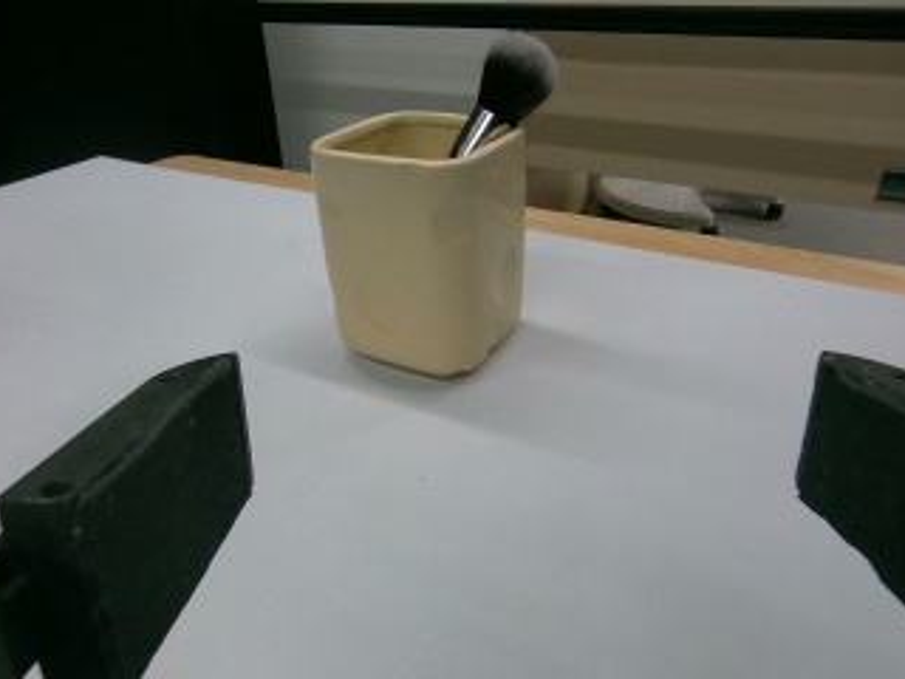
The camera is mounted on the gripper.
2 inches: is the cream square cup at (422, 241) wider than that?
yes
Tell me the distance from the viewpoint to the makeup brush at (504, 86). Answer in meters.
0.275 meters
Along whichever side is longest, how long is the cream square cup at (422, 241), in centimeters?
13.3 centimeters
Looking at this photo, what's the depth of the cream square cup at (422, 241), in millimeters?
259 millimeters
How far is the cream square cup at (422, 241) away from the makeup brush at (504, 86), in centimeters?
8.2 centimeters
